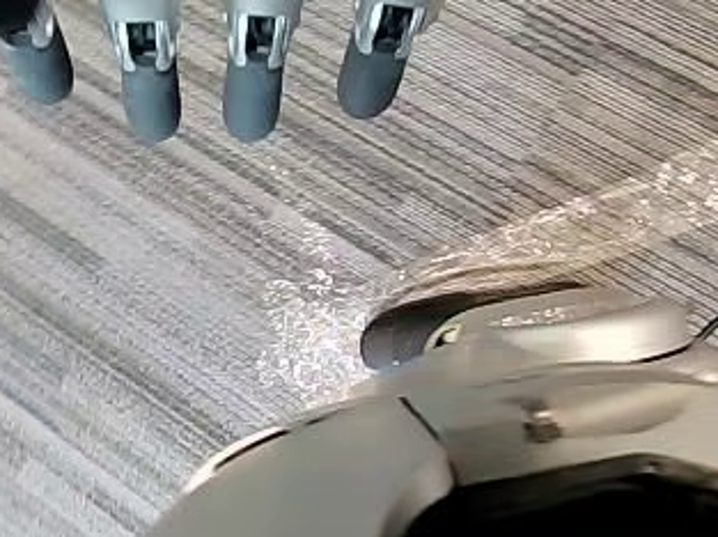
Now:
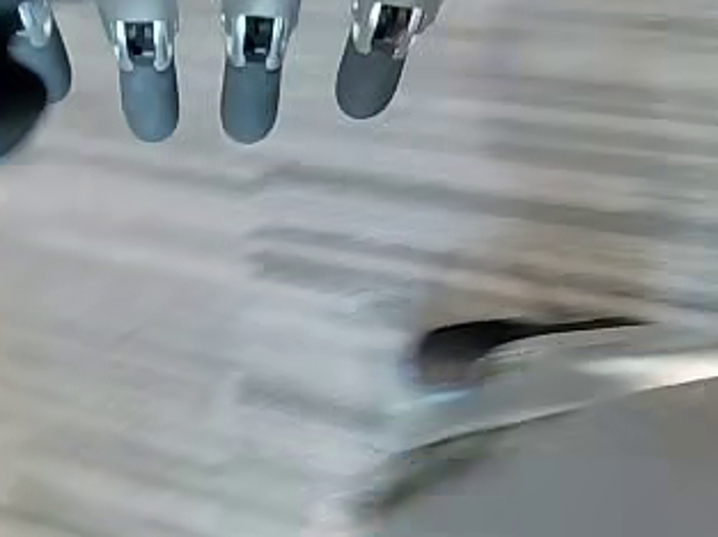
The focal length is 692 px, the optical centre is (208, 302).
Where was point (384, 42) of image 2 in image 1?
on the gripper
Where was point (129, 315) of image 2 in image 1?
out of view
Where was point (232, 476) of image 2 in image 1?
out of view
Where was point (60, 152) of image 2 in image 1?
out of view
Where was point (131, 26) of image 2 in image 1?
on the gripper
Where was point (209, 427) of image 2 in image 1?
out of view
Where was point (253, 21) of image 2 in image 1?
on the gripper
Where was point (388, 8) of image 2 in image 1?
on the gripper
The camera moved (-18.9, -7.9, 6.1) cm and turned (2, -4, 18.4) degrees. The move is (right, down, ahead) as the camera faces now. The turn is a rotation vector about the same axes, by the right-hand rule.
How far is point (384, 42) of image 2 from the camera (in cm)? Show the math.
In image 1: it moves with the camera, so can't triangulate
Estimated depth: about 14.1 cm
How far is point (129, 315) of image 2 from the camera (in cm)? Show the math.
In image 1: out of view, so can't triangulate
Estimated depth: about 62.9 cm
